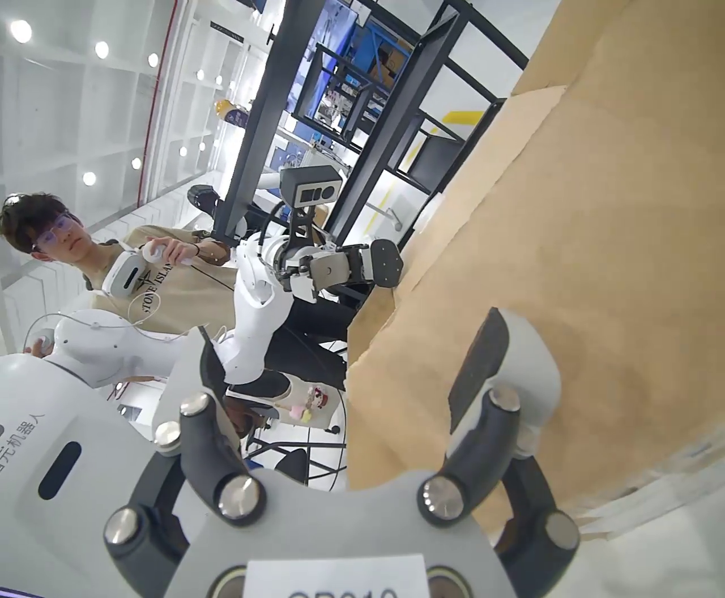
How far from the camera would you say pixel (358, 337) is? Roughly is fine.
38 cm.
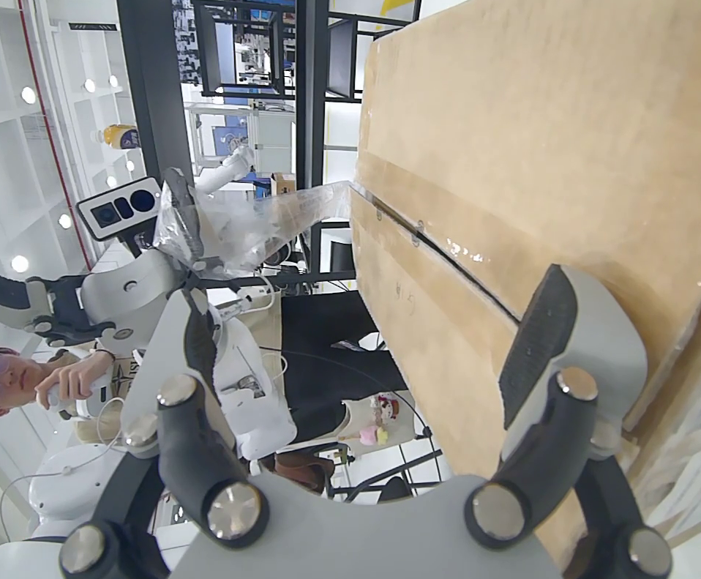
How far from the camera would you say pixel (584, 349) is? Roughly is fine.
7 cm.
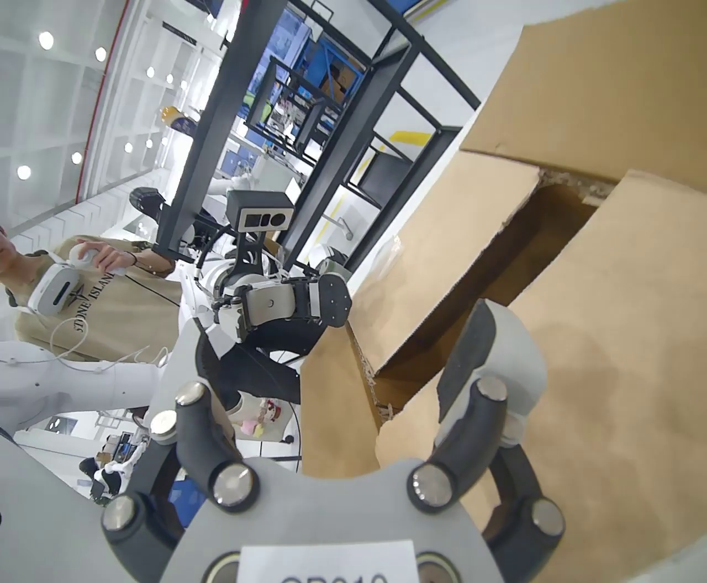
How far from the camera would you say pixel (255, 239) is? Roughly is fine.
34 cm.
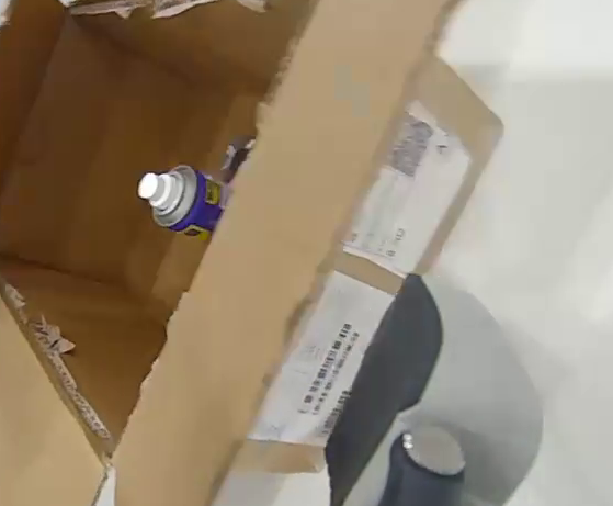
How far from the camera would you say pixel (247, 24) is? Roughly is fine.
30 cm.
